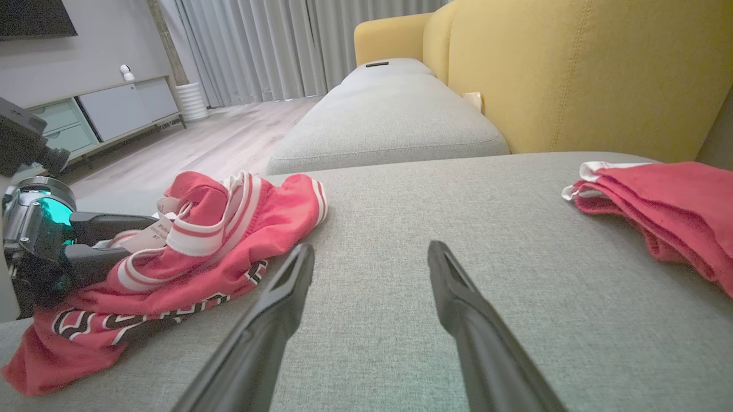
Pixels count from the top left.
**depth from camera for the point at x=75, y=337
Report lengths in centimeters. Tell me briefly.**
Relative to the camera, the point at x=75, y=337 sits at a depth of 16.2 cm.

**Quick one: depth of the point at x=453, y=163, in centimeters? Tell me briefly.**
The point at x=453, y=163 is at a depth of 39.6 cm.

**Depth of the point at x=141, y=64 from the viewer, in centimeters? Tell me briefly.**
The point at x=141, y=64 appears at a camera distance of 261.7 cm.

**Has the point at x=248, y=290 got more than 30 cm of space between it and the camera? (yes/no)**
no

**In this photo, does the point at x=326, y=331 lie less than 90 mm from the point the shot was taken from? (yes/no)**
no

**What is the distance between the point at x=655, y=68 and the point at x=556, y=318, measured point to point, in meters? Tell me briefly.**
Going straight from the point at x=655, y=68 to the point at x=556, y=318 covers 0.514 m.

